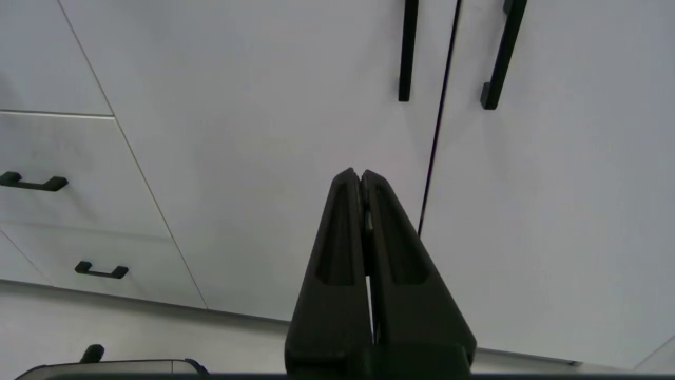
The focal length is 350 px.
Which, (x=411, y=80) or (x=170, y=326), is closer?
(x=411, y=80)

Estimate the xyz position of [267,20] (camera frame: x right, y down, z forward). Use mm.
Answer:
(-63, -159, 321)

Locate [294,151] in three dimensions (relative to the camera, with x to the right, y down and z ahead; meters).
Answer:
(-0.048, -0.046, 0.413)

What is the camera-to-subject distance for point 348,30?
316mm

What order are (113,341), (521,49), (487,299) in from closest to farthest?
(521,49), (487,299), (113,341)

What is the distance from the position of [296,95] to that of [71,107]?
0.294 meters

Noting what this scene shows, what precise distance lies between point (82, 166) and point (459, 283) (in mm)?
576

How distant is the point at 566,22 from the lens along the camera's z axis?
0.288 meters

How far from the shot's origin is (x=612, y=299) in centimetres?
49.0

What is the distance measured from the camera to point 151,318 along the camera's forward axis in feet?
2.563

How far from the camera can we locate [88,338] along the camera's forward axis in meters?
0.759

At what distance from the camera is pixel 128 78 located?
0.385m

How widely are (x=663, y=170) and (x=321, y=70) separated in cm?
37.3

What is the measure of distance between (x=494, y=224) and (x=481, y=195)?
52mm

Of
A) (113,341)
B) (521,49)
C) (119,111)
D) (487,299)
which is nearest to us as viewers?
(521,49)

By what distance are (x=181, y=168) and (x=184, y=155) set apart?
0.079ft

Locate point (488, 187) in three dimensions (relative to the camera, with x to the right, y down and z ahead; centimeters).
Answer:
(18.1, -0.3, 40.4)

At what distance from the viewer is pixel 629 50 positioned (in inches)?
11.59

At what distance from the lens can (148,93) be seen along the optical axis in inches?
15.47

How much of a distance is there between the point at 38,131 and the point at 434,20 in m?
0.517

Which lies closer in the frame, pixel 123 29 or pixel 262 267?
pixel 123 29

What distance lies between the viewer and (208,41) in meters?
0.343
